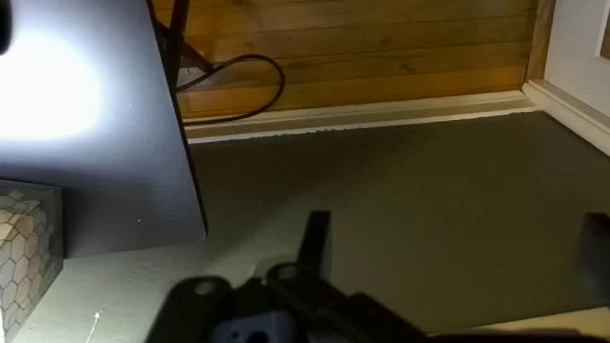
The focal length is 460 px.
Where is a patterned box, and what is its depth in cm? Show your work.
Position in the image: (24, 255)
Endpoints: (12, 181), (12, 340)
Size in pixels = 340 - 181 = 159 px
Actual size ≈ 16.0 cm
Depth = focal length × actual size / size in pixels = 460 × 16.0 / 159 = 46.3 cm
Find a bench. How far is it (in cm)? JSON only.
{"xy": [130, 198], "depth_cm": 52.0}
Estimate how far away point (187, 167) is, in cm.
51.5
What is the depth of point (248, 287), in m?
0.118
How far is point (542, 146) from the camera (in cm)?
102.0
